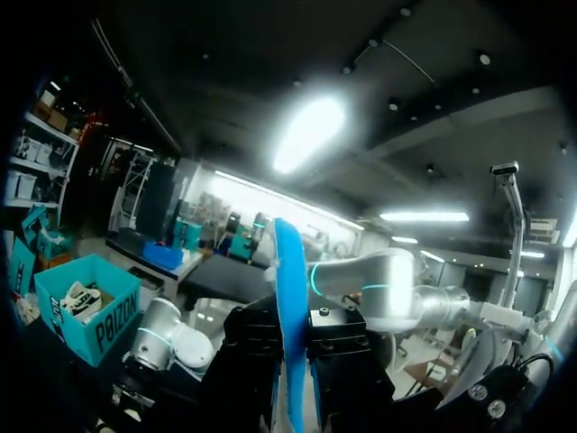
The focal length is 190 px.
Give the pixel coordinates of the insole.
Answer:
(290, 308)

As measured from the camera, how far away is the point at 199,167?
578.8 centimetres

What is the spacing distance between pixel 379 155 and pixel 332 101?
1.162 m

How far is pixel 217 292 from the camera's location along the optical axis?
115.3 centimetres

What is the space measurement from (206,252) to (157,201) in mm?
917

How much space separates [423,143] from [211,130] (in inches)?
185.83

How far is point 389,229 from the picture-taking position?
19.667 ft

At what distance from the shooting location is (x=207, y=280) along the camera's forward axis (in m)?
1.276

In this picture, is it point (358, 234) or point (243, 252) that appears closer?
point (243, 252)

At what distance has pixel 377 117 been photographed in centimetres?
225.0

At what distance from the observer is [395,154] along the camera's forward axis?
3013mm

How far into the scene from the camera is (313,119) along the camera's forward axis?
7.174ft

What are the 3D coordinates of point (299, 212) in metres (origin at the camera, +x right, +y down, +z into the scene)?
(0.171, -0.323, 6.142)

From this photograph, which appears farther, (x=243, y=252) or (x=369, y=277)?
(x=243, y=252)

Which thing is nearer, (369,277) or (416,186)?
(369,277)

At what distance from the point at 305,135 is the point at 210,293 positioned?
2421 mm

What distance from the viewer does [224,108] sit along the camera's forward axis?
3108 mm

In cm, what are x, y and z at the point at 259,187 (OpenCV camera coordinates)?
(-112.2, -112.3, 593.2)
